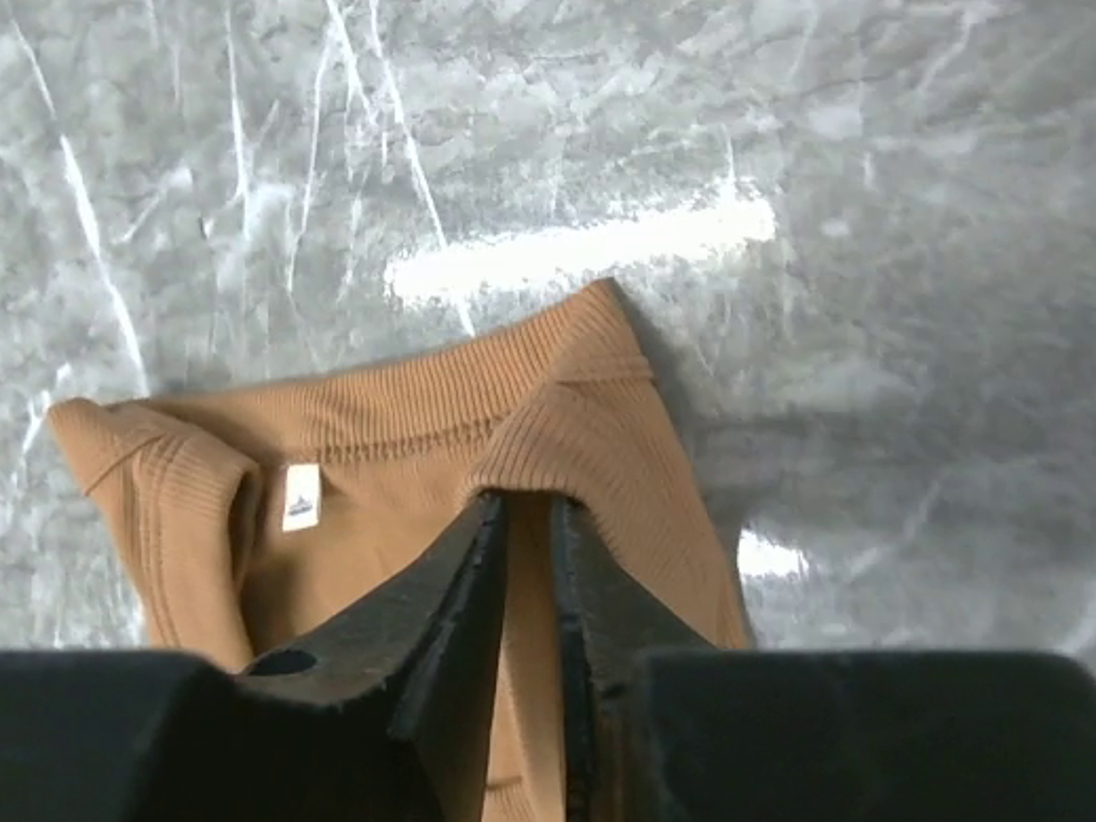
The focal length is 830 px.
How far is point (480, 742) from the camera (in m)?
0.116
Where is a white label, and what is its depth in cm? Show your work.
Pixel: (300, 476)
Edge pixels: (300, 465), (300, 529)
Size in the image = 529 - 465 = 64 px
Real size ≈ 1.6 cm
Depth = focal length × real size / size in the image = 830 × 1.6 / 64 = 20.8 cm
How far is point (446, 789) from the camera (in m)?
0.086
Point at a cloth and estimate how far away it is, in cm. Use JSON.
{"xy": [541, 406], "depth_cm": 16.0}
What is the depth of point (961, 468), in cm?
15.2
